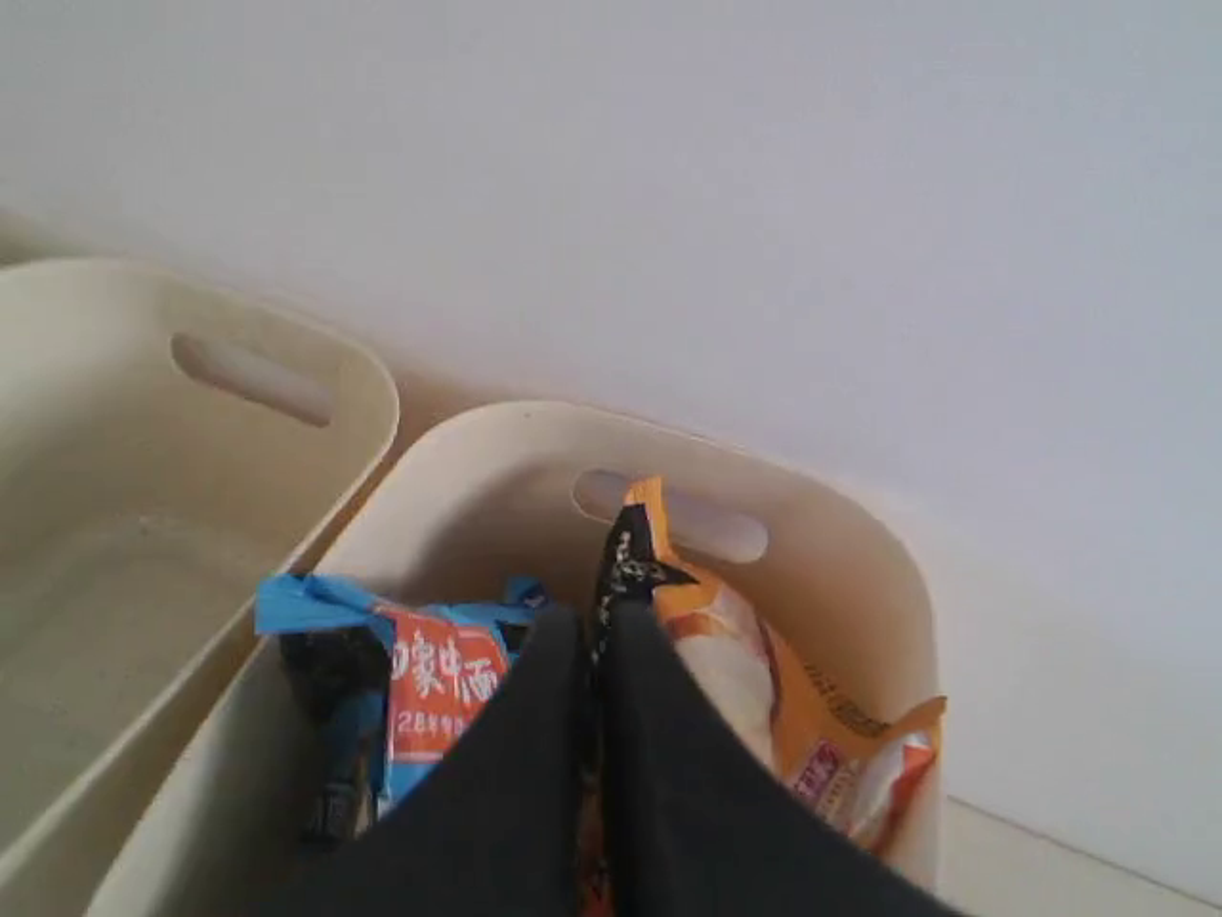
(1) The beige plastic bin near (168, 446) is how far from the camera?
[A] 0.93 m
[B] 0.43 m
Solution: [B]
